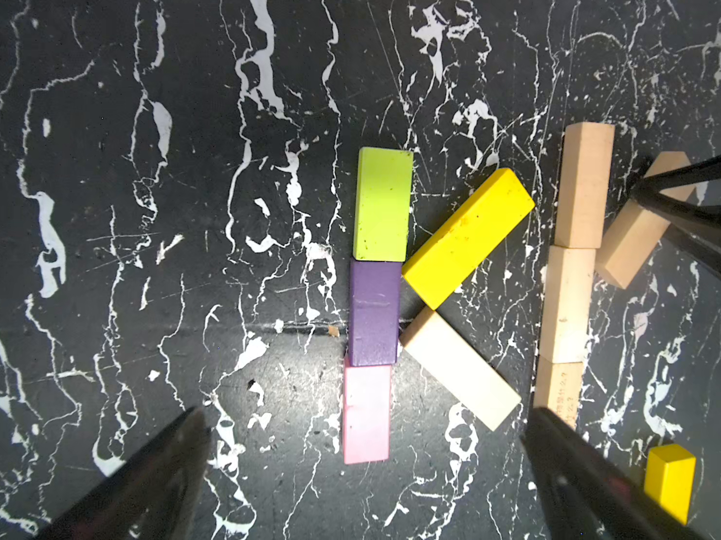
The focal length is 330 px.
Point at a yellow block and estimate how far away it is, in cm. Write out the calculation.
Position in the image: (499, 204)
Endpoints: (416, 291), (519, 183)
Size in the image = √((519 − 416)² + (291 − 183)²) = 149 px
Actual size ≈ 9.0 cm
Depth = focal length × actual size ÷ size in the image = 330 × 9.0 ÷ 149 = 19.9 cm
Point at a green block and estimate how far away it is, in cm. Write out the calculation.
Position in the image: (386, 166)
Endpoints: (356, 203), (409, 207)
Size in the image = √((409 − 356)² + (207 − 203)²) = 53 px
Actual size ≈ 3.1 cm
Depth = focal length × actual size ÷ size in the image = 330 × 3.1 ÷ 53 = 19.3 cm
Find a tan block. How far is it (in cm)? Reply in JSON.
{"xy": [587, 137], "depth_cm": 20.7}
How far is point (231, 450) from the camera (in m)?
0.20
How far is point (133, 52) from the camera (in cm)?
16.9
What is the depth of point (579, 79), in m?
0.22
